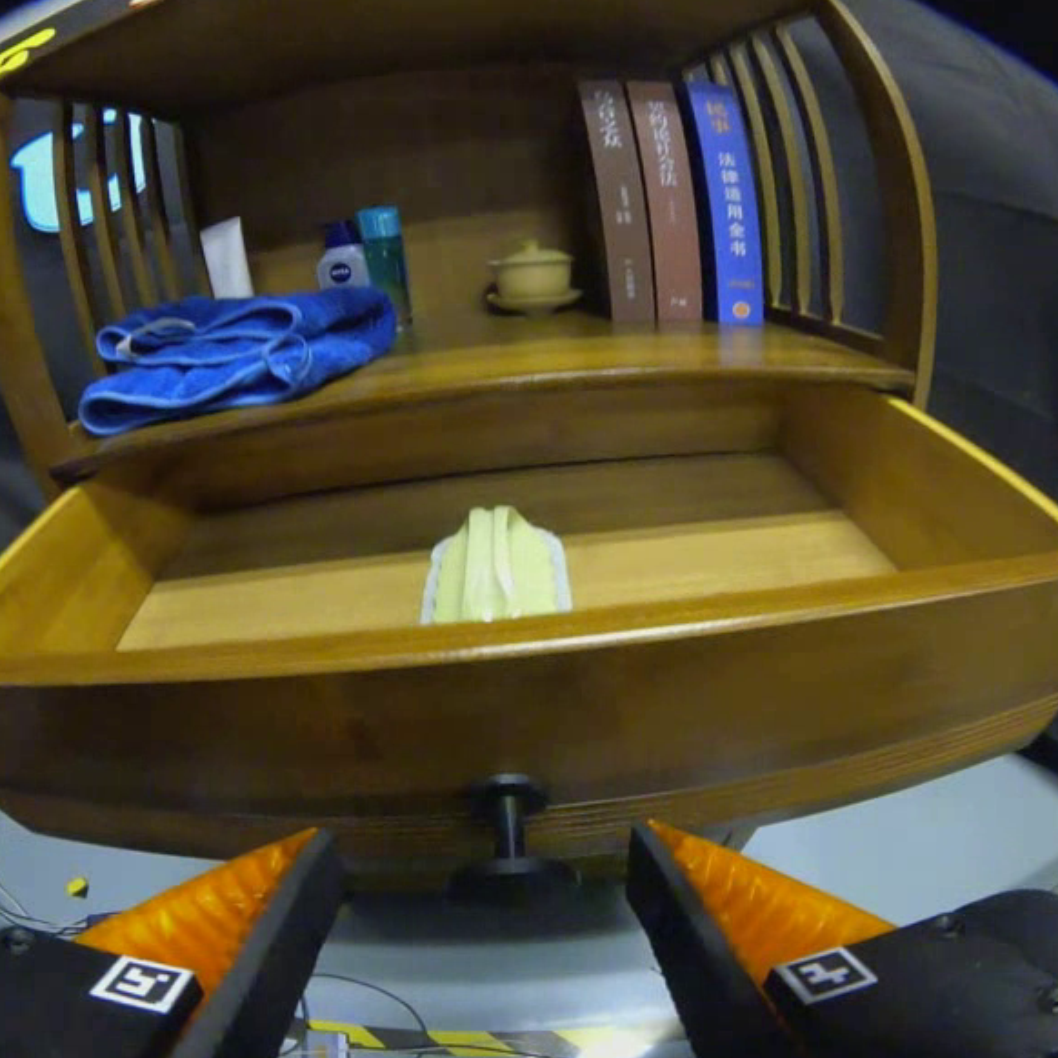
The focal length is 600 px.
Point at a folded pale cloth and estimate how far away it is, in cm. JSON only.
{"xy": [497, 566], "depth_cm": 27.8}
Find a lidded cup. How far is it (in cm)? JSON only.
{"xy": [531, 275], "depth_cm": 44.3}
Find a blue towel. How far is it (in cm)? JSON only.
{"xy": [229, 357], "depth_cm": 29.5}
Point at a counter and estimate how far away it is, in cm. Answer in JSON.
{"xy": [580, 359], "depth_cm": 30.5}
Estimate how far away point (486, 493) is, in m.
0.410
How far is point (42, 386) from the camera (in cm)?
26.6
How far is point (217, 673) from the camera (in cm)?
12.0
